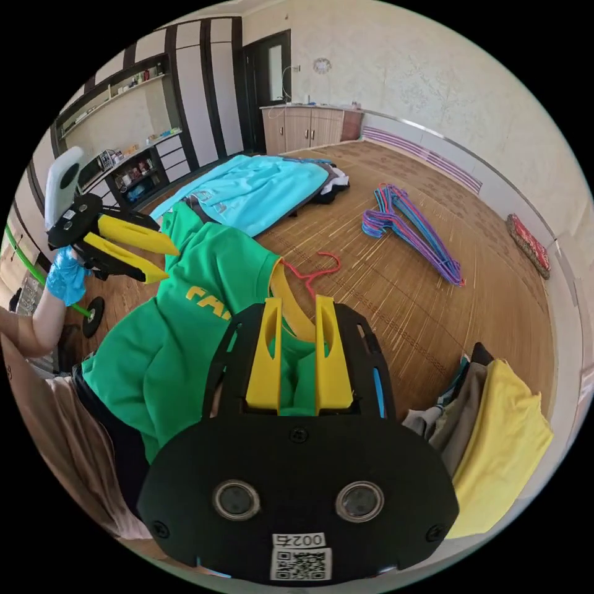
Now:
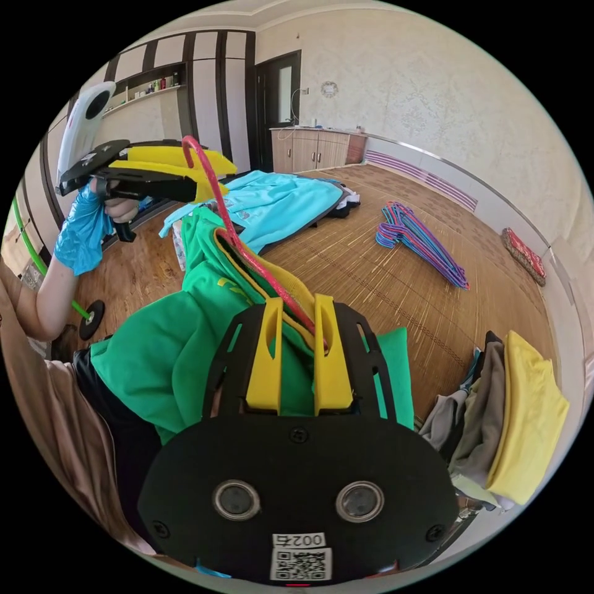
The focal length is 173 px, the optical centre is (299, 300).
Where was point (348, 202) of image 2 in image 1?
[334, 186]
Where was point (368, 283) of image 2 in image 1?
[345, 281]
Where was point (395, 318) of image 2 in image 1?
[371, 323]
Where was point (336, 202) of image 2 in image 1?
[320, 187]
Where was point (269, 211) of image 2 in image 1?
[246, 201]
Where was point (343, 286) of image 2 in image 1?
[317, 286]
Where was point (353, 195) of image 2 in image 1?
[341, 177]
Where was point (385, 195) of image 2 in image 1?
[379, 175]
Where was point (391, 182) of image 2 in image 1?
[389, 160]
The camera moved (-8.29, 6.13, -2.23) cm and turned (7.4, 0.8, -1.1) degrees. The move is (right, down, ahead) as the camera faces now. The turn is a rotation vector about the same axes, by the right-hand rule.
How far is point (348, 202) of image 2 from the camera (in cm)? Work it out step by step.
In image 1: (334, 186)
Lens distortion: too large to triangulate
Depth by eye ≈ 74.2 cm
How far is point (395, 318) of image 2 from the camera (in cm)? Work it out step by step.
In image 1: (371, 323)
Lens distortion: too large to triangulate
Depth by eye ≈ 41.5 cm
